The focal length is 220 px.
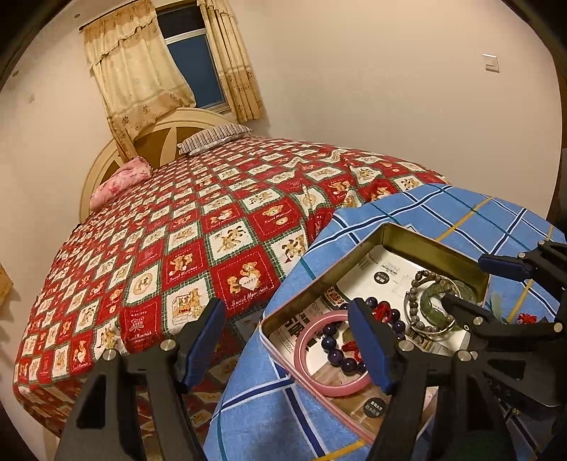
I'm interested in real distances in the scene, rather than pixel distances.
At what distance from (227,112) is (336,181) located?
1886mm

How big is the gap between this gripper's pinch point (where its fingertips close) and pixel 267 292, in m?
0.172

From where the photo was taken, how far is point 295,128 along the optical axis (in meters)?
2.199

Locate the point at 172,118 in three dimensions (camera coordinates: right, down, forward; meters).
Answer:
(-1.022, -1.136, 1.543)

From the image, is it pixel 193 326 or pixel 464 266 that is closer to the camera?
pixel 193 326

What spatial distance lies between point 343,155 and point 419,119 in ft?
2.947

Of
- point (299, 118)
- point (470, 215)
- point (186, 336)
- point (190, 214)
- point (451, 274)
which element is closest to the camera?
point (186, 336)

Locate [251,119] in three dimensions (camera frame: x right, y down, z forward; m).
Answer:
(-0.333, -1.216, 1.862)

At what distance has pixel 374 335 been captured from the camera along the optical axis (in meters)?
0.079

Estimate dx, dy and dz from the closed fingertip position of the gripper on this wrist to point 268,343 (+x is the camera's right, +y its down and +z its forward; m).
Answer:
(-0.012, 0.037, 0.017)

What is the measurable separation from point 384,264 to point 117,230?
854 mm

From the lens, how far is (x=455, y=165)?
953 millimetres

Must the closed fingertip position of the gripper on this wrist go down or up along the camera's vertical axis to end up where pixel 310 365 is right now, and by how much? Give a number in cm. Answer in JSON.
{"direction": "down", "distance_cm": 7.1}

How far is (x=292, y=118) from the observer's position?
2133mm

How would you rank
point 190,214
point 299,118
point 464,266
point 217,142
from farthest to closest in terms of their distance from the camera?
1. point 299,118
2. point 217,142
3. point 190,214
4. point 464,266

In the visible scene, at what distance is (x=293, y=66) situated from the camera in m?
1.673

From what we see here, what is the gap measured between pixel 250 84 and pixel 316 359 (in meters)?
2.254

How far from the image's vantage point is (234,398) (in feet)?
0.529

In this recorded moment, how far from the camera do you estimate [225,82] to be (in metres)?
1.580

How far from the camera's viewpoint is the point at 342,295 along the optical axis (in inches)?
8.71

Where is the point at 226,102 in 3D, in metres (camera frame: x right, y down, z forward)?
(-0.579, -1.386, 1.745)

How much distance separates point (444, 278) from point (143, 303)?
42.4 centimetres

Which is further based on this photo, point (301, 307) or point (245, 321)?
point (245, 321)

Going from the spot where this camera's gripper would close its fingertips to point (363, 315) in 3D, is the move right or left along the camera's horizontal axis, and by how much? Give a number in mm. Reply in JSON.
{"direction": "right", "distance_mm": 37}

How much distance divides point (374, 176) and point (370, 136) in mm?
1309

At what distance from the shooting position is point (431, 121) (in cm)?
94.0

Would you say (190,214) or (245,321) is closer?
(245,321)
